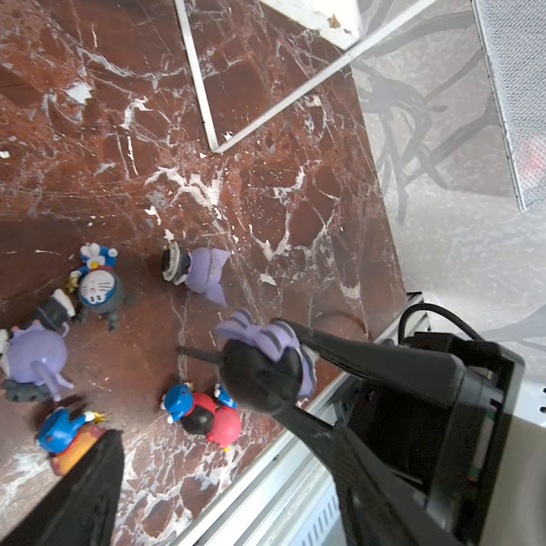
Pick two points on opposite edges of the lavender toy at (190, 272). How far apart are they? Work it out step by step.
Actual span ≈ 4.9 cm
Edge pixels: (162, 268), (220, 278)
Span in the image = √((220 - 162)² + (278 - 268)²) = 59 px
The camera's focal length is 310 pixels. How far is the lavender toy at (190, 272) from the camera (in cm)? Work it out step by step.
Depth = focal length × actual span / span in the image = 310 × 4.9 / 59 = 25.7 cm
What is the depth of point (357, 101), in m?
0.607
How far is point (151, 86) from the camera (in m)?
0.288
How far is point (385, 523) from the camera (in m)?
0.064
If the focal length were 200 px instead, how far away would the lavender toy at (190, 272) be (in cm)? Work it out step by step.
Depth = focal length × actual span / span in the image = 200 × 4.9 / 59 = 16.6 cm
